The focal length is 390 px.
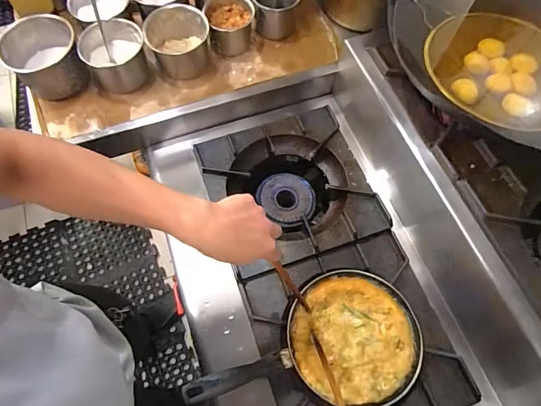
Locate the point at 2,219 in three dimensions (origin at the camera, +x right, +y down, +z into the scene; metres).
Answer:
(-1.023, 0.062, 1.439)

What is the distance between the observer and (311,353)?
597 mm

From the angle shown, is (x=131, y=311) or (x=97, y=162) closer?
(x=97, y=162)

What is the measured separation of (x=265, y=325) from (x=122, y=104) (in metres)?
0.496

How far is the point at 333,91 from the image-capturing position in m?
0.857

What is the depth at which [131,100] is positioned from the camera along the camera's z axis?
75.2 centimetres

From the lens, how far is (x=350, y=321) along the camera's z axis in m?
0.622

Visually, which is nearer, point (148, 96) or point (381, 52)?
point (381, 52)

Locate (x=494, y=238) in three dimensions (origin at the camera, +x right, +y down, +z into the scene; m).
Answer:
(0.322, 0.050, 0.569)

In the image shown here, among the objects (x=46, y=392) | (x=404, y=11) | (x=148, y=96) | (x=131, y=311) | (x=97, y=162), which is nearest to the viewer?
(x=46, y=392)

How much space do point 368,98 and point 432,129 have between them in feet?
0.692

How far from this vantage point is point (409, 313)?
0.626 meters

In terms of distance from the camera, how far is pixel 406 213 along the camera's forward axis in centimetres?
79.2

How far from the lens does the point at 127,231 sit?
4.767 ft

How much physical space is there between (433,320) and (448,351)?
0.165 feet

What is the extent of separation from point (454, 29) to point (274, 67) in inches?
13.16

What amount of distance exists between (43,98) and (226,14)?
0.402 meters

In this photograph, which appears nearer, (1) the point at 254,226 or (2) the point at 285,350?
(1) the point at 254,226

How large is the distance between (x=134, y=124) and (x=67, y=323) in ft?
1.348

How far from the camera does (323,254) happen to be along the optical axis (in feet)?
2.316

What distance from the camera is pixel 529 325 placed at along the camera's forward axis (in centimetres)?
52.3

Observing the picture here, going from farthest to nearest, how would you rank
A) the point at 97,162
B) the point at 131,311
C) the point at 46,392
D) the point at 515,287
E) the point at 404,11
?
the point at 131,311 → the point at 404,11 → the point at 515,287 → the point at 97,162 → the point at 46,392

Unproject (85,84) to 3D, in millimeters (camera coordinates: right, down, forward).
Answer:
(-368, -235, 753)
